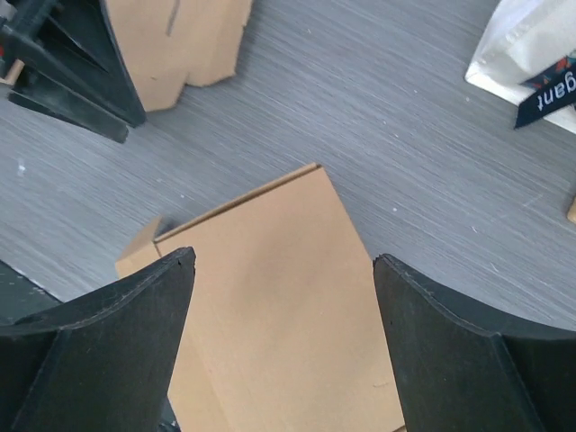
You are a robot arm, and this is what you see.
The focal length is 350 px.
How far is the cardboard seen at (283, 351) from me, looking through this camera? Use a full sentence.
In camera coordinates, the cardboard seen at (283, 351) has a depth of 13.1 inches.

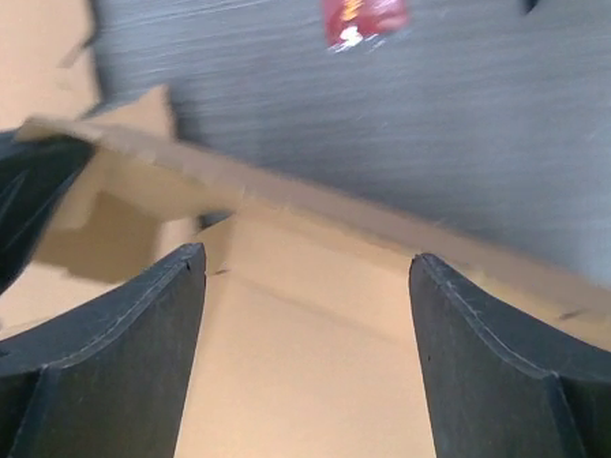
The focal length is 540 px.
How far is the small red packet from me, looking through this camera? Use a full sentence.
In camera coordinates, the small red packet has a depth of 17.7 inches.

